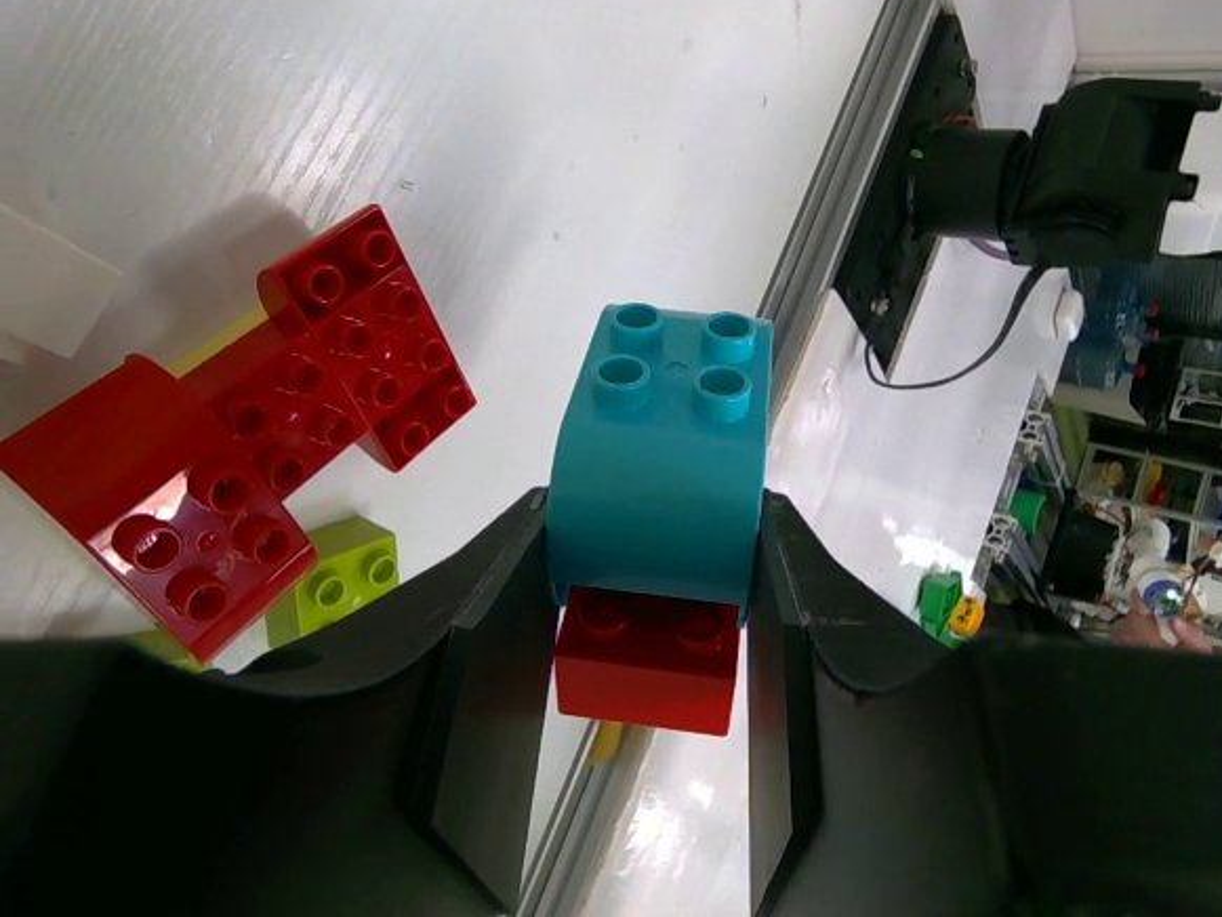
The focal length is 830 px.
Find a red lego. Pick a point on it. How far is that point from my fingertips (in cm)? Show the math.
Where the fingertips would meet: pixel (639, 512), depth ≈ 14.9 cm
Red lego: pixel (133, 465), depth ≈ 15.3 cm
Ahead = object depth − fingertip depth = 15.3 − 14.9 = 0.4 cm
Right of the fingertips ≈ -9.5 cm
Down from the fingertips ≈ -0.8 cm
Straight-line distance = √(ahead² + right² + down²) = √(0.4² + (-9.5)² + (-0.8)²) = 9.5 cm
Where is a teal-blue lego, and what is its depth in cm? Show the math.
Position in the image: (661, 449)
Opposite edges: (557, 448), (764, 470)
Span in pixels = √((764 − 557)² + (470 − 448)²) = 208 px
Actual span ≈ 3.1 cm
Distance from the camera = focal length × actual span ÷ span in pixels = 830 × 3.1 ÷ 208 = 12.4 cm
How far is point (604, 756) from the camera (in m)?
0.384
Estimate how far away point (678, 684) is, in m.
0.140
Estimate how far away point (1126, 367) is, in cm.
412.9
